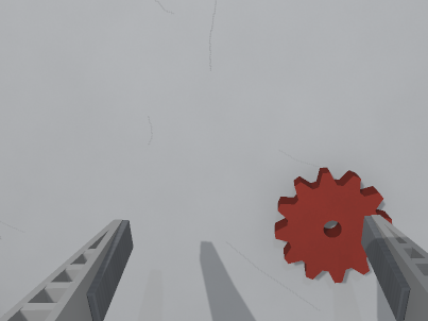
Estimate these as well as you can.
I'd like to know the distance between the gear seen at (322, 208) and the surface at (244, 279). In mm, please. A rough figure will do.

57 mm

Does the surface at (276, 311) lie beyond 100 mm of the camera? Answer yes or no.

Yes

I need to know which of the surface at (140, 244) and the gear seen at (322, 208) is farther from the camera.

The surface at (140, 244)

Tell me the distance between the camera and the surface at (339, 43). In mm, please. A rough figure will do.

178 mm

Estimate the distance that separates the surface at (273, 18) and the surface at (173, 198). In mm, please. A rough figure will do.

97 mm

nearer the camera? the surface at (273, 18) or the surface at (46, 236)

The surface at (273, 18)

